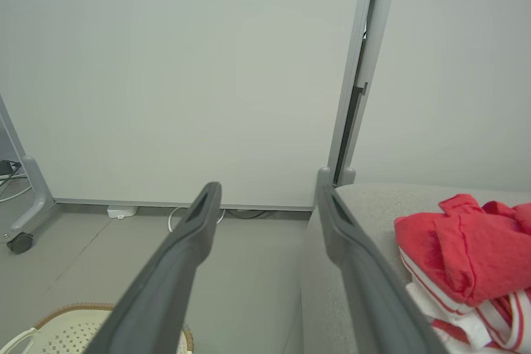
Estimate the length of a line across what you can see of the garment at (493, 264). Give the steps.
Actual size ≈ 14.0 cm
Edges: (493, 201), (493, 340)
Size in the image = 340 - 201 = 139 px
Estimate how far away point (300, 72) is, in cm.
62.8
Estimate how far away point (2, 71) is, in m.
0.612
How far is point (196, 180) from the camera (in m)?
0.796
